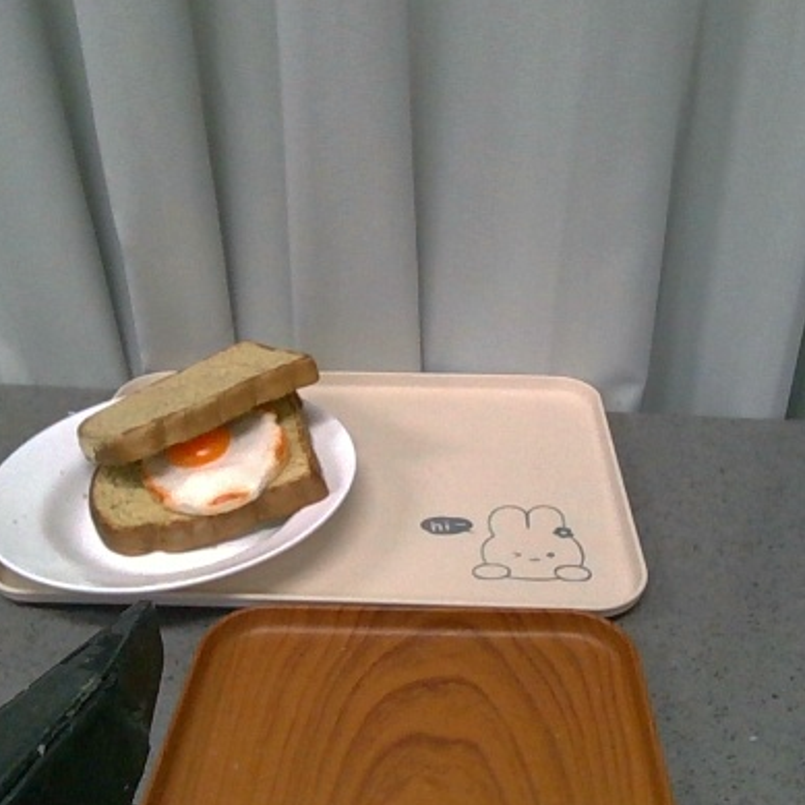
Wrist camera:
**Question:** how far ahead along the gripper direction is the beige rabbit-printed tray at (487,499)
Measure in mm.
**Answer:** 371 millimetres

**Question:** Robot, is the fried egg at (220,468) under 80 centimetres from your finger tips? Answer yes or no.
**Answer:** yes

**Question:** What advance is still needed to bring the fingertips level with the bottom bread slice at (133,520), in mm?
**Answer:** 310 millimetres

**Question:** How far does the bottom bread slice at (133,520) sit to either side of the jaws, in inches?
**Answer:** 7 inches left

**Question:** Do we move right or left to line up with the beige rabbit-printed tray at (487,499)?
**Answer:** right

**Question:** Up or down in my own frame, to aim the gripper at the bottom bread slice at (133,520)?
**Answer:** down

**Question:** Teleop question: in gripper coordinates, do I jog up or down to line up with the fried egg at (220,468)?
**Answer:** down

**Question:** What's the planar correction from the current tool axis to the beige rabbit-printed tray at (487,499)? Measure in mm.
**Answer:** 36 millimetres right, then 237 millimetres down

